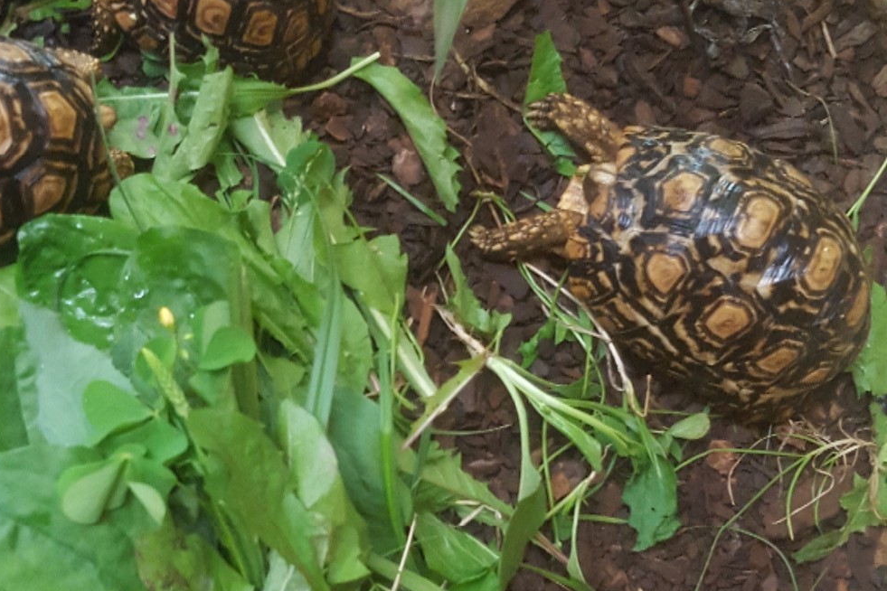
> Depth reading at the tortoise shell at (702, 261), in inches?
22.1in
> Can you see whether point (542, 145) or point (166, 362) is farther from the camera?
point (542, 145)
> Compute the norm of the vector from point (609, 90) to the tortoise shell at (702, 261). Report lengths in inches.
3.6in
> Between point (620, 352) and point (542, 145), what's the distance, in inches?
3.8in
